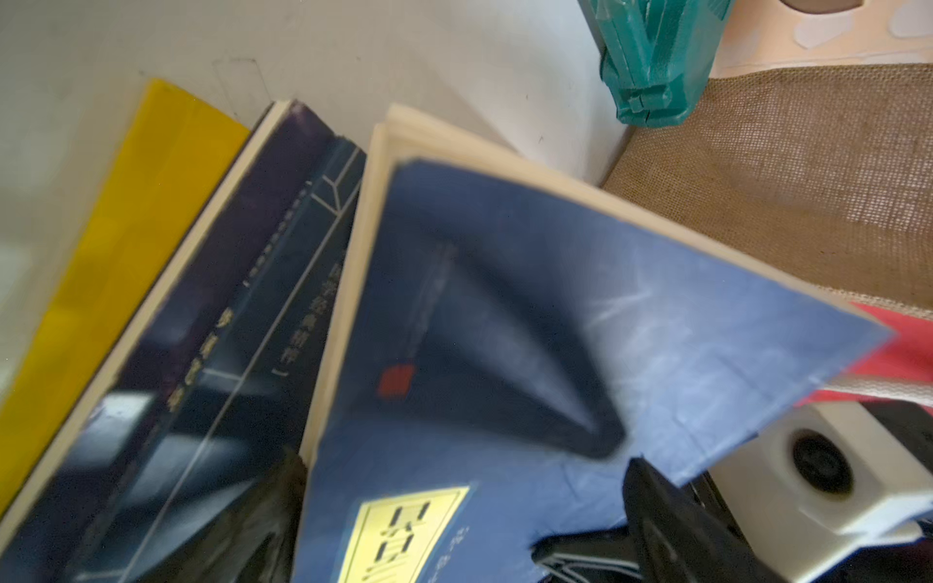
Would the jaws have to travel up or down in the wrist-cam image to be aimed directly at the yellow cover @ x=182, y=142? Up
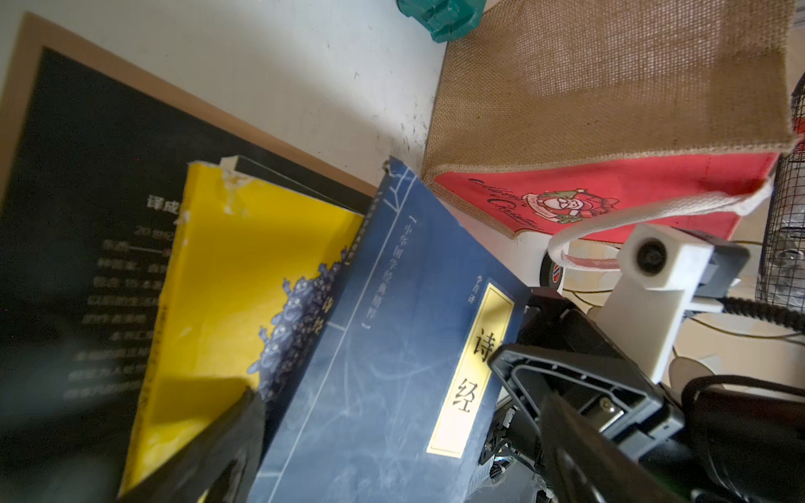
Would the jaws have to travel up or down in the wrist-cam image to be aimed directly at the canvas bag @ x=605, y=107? Up
